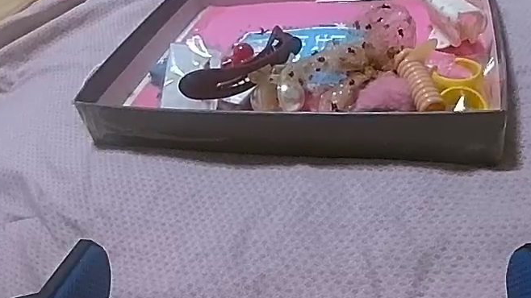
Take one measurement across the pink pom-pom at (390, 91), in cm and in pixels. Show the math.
True span ≈ 3.2 cm
Opposite edges: (360, 91), (410, 91)
Apparent span = 410 − 360 = 50 px
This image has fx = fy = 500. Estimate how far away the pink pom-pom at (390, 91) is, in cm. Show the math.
Distance from the camera = focal length × true span ÷ apparent span = 500 × 3.2 ÷ 50 = 32.0 cm
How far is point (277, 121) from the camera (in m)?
0.301
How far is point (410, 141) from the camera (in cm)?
28.7
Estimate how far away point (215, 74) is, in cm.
33.3
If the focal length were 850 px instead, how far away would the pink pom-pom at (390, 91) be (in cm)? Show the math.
Distance from the camera = focal length × true span ÷ apparent span = 850 × 3.2 ÷ 50 = 54.4 cm
